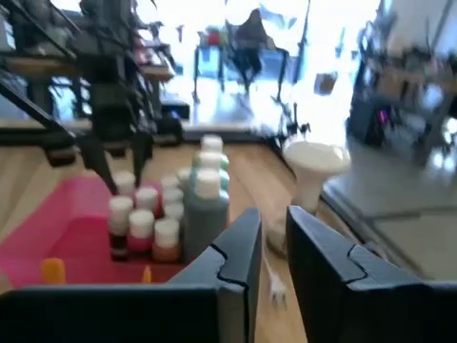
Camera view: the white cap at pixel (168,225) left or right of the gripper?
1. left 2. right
1
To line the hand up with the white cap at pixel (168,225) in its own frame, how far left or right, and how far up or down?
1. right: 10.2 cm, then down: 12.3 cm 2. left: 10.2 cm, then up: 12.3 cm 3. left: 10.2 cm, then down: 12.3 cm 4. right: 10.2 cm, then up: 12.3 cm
3
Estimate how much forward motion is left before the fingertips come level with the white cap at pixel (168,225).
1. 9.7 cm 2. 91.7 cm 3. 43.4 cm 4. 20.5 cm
4
